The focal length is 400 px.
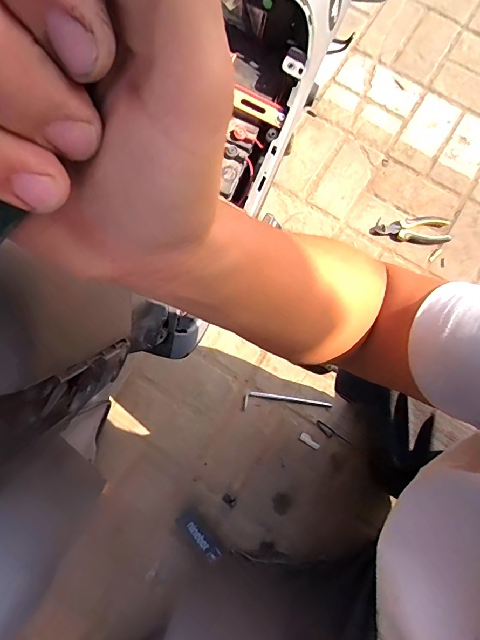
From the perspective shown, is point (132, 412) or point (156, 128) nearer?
point (156, 128)

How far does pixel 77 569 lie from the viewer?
679 millimetres

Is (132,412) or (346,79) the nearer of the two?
(132,412)

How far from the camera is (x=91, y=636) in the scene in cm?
66.5

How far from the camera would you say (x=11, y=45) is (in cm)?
8.1

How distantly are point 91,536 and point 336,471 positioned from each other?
449 millimetres

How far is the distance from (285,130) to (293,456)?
0.56 metres

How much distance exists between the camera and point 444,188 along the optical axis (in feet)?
2.70

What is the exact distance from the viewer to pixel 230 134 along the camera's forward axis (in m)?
0.56

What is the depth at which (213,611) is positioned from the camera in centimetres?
67.8

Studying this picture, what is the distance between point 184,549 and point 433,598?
0.57 m

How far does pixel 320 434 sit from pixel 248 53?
2.112ft

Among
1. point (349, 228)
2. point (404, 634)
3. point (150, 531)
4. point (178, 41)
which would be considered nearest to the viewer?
point (178, 41)

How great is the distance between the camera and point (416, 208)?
830 mm

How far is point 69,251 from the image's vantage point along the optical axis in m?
0.13

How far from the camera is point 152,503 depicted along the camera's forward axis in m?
0.72

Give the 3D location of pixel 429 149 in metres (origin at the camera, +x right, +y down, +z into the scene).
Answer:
(0.399, -0.360, 0.840)

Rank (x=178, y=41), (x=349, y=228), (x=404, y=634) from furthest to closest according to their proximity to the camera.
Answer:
(x=349, y=228) > (x=404, y=634) > (x=178, y=41)

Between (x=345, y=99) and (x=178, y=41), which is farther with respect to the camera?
(x=345, y=99)

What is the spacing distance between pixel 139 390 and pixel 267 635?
47.1 centimetres

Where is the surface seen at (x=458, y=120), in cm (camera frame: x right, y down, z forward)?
(46.2, -42.1, 84.0)

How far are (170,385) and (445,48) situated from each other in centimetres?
95.7

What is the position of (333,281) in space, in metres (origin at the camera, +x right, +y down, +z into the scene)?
(0.059, -0.025, 0.253)
